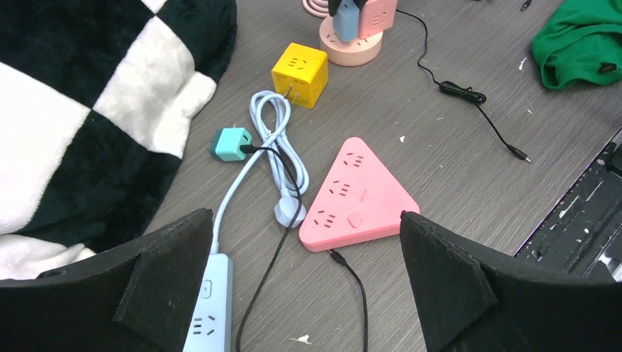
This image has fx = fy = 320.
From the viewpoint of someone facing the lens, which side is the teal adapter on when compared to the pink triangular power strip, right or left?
Right
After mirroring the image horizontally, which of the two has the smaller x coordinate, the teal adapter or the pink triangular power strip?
The pink triangular power strip
